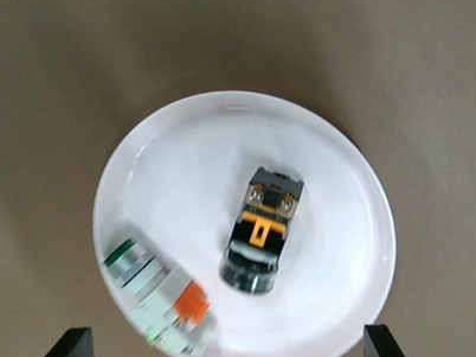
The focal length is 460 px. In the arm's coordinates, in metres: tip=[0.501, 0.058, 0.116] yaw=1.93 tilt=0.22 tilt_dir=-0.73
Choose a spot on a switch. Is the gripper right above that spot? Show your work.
Switch: pixel (262, 230)
Where the gripper would land: (267, 244)
Offset right in the picture ≈ -0.003 m
Offset up in the picture ≈ 0.006 m
Picture right, in the arm's axes = (cos(yaw), sin(yaw)) = (cos(1.93), sin(1.93)) = (-0.352, 0.936)
Picture up, in the arm's axes = (-sin(yaw), cos(yaw)) = (-0.936, -0.352)
Move = offset right * picture right + offset up * picture up = -0.003 * (-0.352, 0.936) + 0.006 * (-0.936, -0.352) = (-0.005, -0.005) m
Target = tip + move = (0.501, 0.058) + (-0.005, -0.005) = (0.496, 0.053) m
Length of the move = sqrt((-0.005)^2 + (-0.005)^2) = 0.007 m
Lined up (within 0.02 m)? 0.007 < 0.02, so yes
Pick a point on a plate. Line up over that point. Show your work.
Plate: pixel (339, 235)
Where the gripper would land: (267, 244)
Offset right in the picture ≈ 0.037 m
Offset up in the picture ≈ -0.006 m
Picture right, in the arm's axes = (cos(yaw), sin(yaw)) = (cos(1.93), sin(1.93)) = (-0.352, 0.936)
Picture up, in the arm's axes = (-sin(yaw), cos(yaw)) = (-0.936, -0.352)
Move = offset right * picture right + offset up * picture up = 0.037 * (-0.352, 0.936) + (-0.006) * (-0.936, -0.352) = (-0.007, 0.037) m
Target = tip + move = (0.501, 0.058) + (-0.007, 0.037) = (0.494, 0.095) m
Length of the move = sqrt((-0.007)^2 + 0.037^2) = 0.038 m
Already lined up (within 0.02 m)? 0.038 >= 0.02, so no
